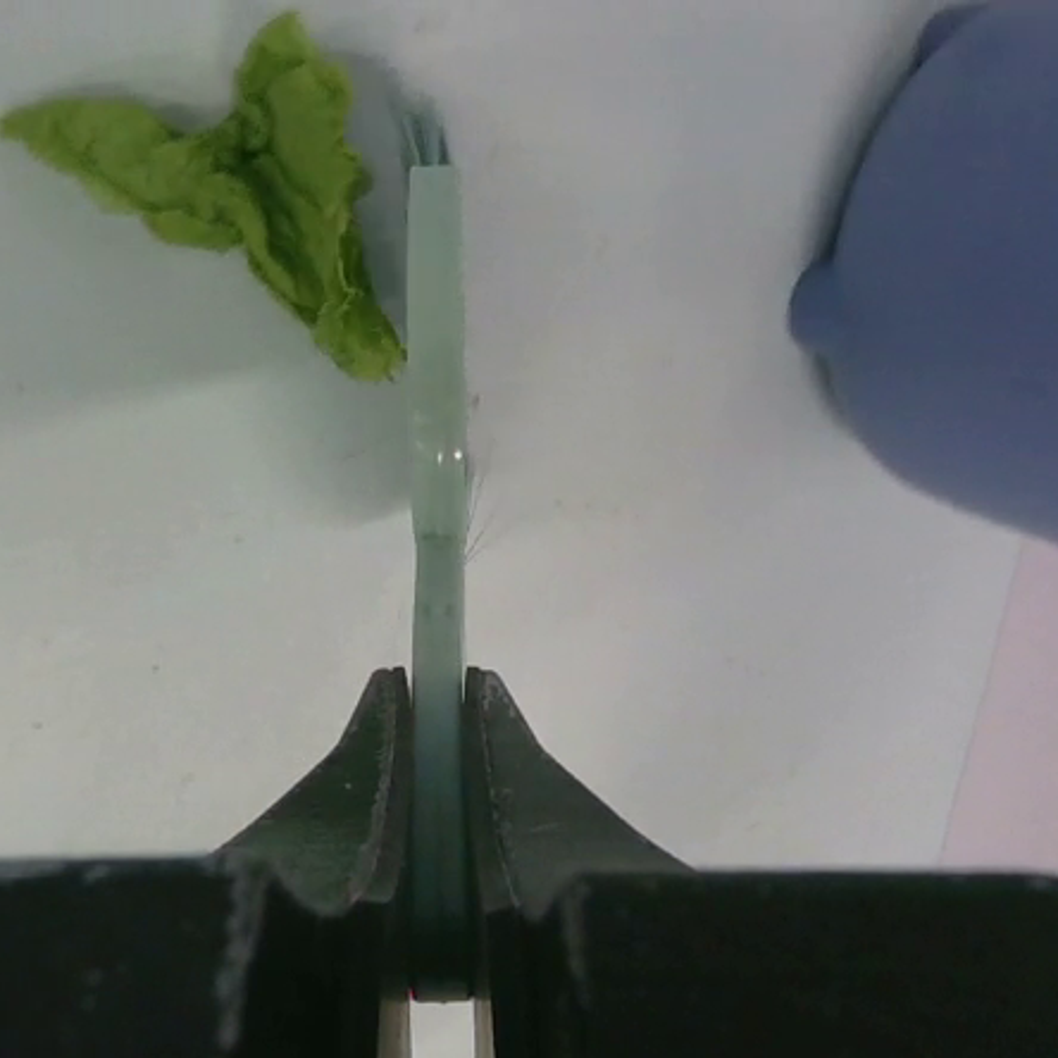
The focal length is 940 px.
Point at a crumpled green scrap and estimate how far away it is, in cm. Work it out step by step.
Pixel: (237, 167)
Edges: (195, 246), (326, 56)
Span in pixels = √((326 − 195)² + (246 − 56)²) = 231 px
True span ≈ 5.2 cm
Distance from the camera = focal length × true span / span in pixels = 940 × 5.2 / 231 = 21.2 cm
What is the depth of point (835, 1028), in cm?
3.1
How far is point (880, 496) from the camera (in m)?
0.465
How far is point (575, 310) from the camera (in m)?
0.304
